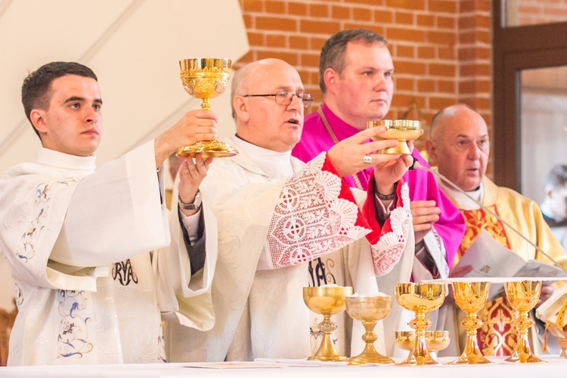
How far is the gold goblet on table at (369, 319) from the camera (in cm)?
587.5
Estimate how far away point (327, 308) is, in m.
6.179
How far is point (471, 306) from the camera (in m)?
6.005
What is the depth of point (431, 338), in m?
6.335
